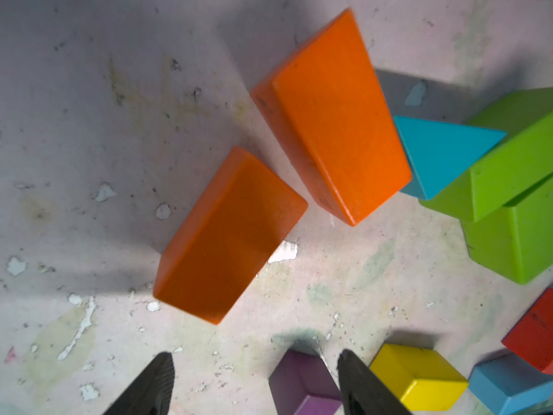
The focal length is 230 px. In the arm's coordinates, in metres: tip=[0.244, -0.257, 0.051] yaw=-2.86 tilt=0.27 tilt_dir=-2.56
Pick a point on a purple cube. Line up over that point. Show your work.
Purple cube: pixel (302, 385)
Where the gripper would land: (240, 291)
Error right in the picture: about 0.030 m
Error up in the picture: about -0.050 m
Picture right, in the arm's axes = (cos(yaw), sin(yaw)) = (cos(-2.86), sin(-2.86)) = (-0.961, -0.278)
Picture up, in the arm's axes = (-sin(yaw), cos(yaw)) = (0.278, -0.961)
Move = error right * picture right + error up * picture up = 0.030 * (-0.961, -0.278) + (-0.050) * (0.278, -0.961) = (-0.043, 0.040) m
Goal = tip + move = (0.244, -0.257) + (-0.043, 0.040) = (0.201, -0.217) m
Length of the move = sqrt((-0.043)^2 + 0.040^2) = 0.059 m
Already lined up (within 0.02 m)? 0.059 >= 0.02, so no
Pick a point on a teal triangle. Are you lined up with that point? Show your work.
Teal triangle: pixel (445, 147)
Where the gripper would land: (240, 291)
Error right in the picture: about 0.077 m
Error up in the picture: about 0.071 m
Picture right, in the arm's axes = (cos(yaw), sin(yaw)) = (cos(-2.86), sin(-2.86)) = (-0.961, -0.278)
Picture up, in the arm's axes = (-sin(yaw), cos(yaw)) = (0.278, -0.961)
Move = error right * picture right + error up * picture up = 0.077 * (-0.961, -0.278) + 0.071 * (0.278, -0.961) = (-0.054, -0.090) m
Goal = tip + move = (0.244, -0.257) + (-0.054, -0.090) = (0.190, -0.347) m
Length of the move = sqrt((-0.054)^2 + (-0.090)^2) = 0.105 m
Lined up (within 0.02 m)? 0.105 >= 0.02, so no
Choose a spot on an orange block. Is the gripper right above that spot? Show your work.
Orange block: pixel (249, 209)
Where the gripper would land: (240, 291)
Error right in the picture: about -0.001 m
Error up in the picture: about 0.054 m
Picture right, in the arm's axes = (cos(yaw), sin(yaw)) = (cos(-2.86), sin(-2.86)) = (-0.961, -0.278)
Picture up, in the arm's axes = (-sin(yaw), cos(yaw)) = (0.278, -0.961)
Move = error right * picture right + error up * picture up = -0.001 * (-0.961, -0.278) + 0.054 * (0.278, -0.961) = (0.016, -0.052) m
Goal = tip + move = (0.244, -0.257) + (0.016, -0.052) = (0.260, -0.309) m
Length of the move = sqrt(0.016^2 + (-0.052)^2) = 0.054 m
Lined up (within 0.02 m)? 0.054 >= 0.02, so no
